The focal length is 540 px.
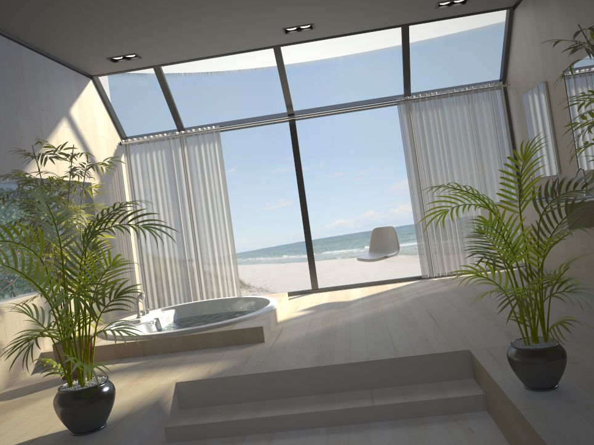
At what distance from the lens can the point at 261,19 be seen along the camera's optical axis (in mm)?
4891

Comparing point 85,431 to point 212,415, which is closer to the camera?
point 85,431

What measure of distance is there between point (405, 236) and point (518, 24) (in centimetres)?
1124

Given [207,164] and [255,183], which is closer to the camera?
[207,164]

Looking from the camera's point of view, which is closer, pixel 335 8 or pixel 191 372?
pixel 191 372

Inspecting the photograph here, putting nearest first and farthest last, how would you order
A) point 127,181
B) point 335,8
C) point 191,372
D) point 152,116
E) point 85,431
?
point 85,431
point 191,372
point 335,8
point 127,181
point 152,116

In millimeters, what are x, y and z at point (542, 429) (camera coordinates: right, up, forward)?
(950, -801, 2146)

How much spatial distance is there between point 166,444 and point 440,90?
475 centimetres

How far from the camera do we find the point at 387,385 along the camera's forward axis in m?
3.37

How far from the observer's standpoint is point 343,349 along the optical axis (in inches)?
147

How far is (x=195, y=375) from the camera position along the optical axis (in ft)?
11.8

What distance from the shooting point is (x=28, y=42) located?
15.3 feet

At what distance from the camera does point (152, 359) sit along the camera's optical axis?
13.8 ft

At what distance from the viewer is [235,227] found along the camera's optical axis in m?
16.4

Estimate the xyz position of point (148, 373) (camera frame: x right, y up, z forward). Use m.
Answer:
(-1.03, -1.04, 3.82)

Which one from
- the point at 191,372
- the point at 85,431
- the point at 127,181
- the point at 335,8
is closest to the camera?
the point at 85,431

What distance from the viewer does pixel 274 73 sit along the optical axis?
16560 mm

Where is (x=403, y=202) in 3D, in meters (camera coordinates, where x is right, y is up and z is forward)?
(3.19, 0.59, 16.30)

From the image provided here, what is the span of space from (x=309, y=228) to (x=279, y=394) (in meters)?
3.13

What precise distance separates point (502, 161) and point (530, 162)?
402 millimetres

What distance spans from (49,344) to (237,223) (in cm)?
1185

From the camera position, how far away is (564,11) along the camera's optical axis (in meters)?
4.33

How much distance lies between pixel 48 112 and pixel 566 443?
15.6ft
